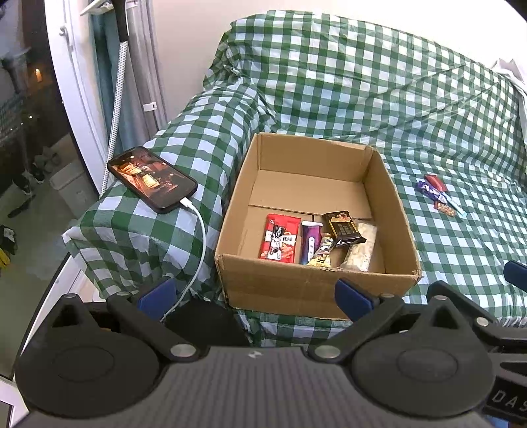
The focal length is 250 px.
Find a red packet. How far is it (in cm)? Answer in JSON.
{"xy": [279, 241], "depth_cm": 41.6}
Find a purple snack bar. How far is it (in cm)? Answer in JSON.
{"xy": [423, 186], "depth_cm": 56.5}
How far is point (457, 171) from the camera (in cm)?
65.1
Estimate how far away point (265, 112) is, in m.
0.699
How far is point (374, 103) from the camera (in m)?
0.663
